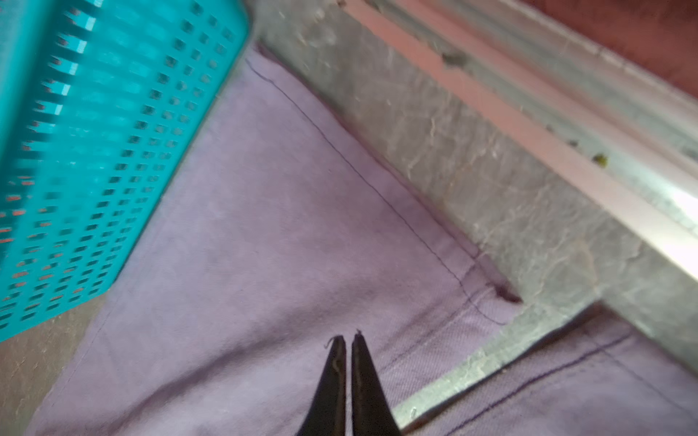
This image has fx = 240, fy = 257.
* **the spot at column 530, row 91 vs the spot at column 195, row 67 closest:** The spot at column 530, row 91
* **deeper object, the spot at column 402, row 143 vs the spot at column 205, row 204:** The spot at column 205, row 204
* **the spot at column 352, row 177 z-depth:** 15.2 cm
* **the spot at column 64, row 294 z-depth:** 20.0 cm
* **camera range to the spot at column 481, row 327:** 12.4 cm
